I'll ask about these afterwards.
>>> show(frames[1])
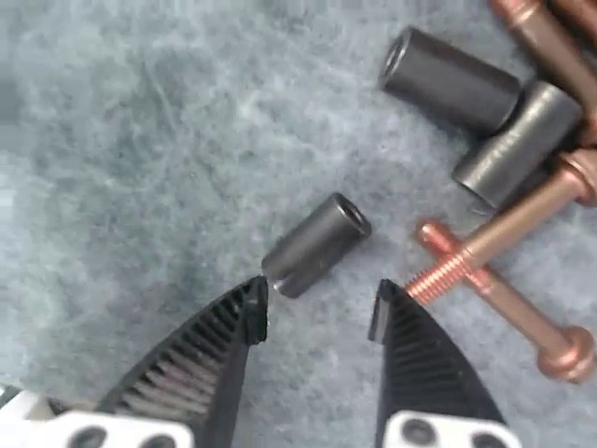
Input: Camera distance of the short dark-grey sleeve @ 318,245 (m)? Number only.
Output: 0.134
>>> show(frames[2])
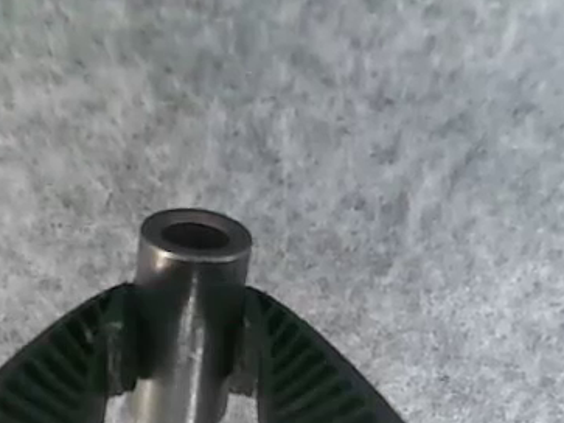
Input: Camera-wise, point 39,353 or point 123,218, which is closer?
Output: point 39,353
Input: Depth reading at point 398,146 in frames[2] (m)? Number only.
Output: 0.138
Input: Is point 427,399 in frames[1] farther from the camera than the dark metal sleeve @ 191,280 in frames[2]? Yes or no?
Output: no
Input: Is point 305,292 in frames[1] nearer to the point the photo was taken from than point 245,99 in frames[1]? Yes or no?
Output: no
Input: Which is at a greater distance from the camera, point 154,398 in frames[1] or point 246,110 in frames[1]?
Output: point 246,110 in frames[1]
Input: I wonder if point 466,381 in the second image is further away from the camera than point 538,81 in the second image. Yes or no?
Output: yes
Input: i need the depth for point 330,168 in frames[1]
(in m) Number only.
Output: 0.134
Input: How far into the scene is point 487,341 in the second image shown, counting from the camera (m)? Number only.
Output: 0.156
